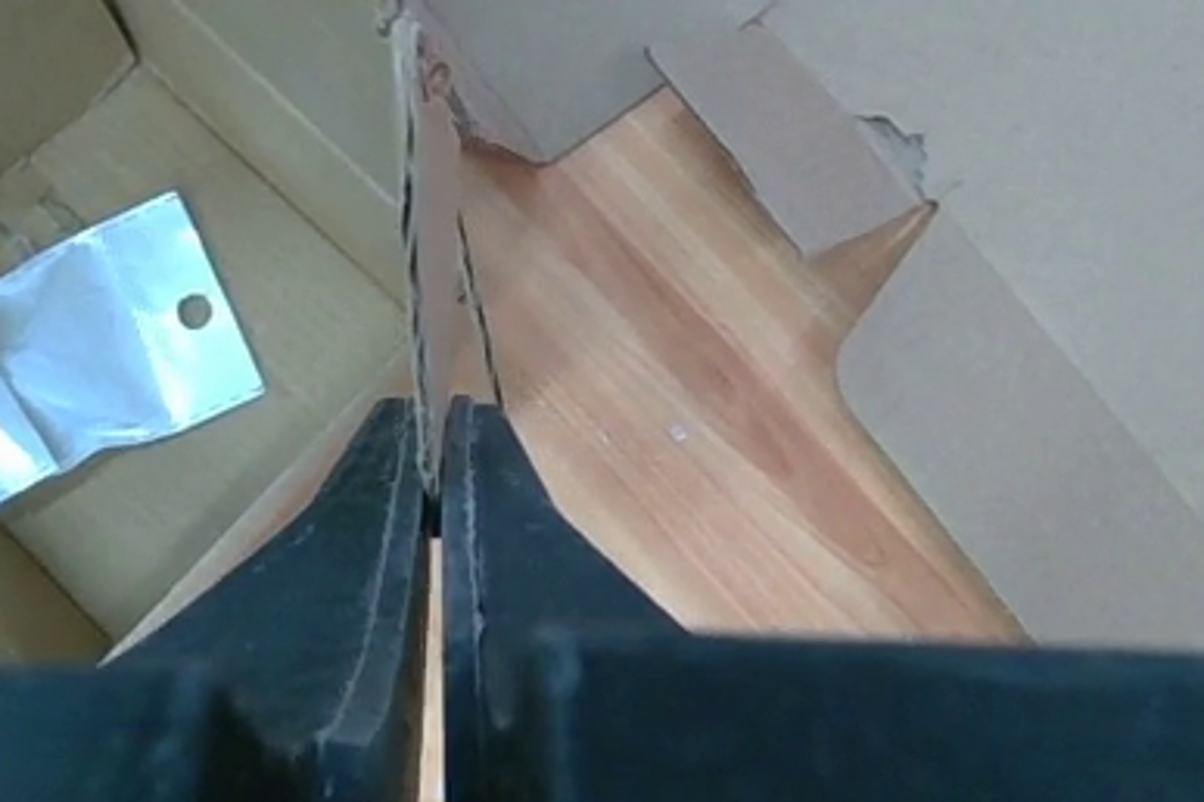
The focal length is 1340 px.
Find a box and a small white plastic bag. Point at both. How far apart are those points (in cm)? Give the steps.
Box: at (129, 66), depth ~ 31.5 cm
Small white plastic bag: at (91, 346), depth ~ 30.1 cm
Gap in the image plane ~ 6.5 cm
Depth gap = 31.5 - 30.1 = 1.4 cm
Distance = sqrt(gap in the image plane**2 + depth gap**2) = sqrt(6.5**2 + 1.4**2) = 6.6 cm
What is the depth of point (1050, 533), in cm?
27.6
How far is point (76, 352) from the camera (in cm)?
30.0
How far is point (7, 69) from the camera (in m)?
0.281
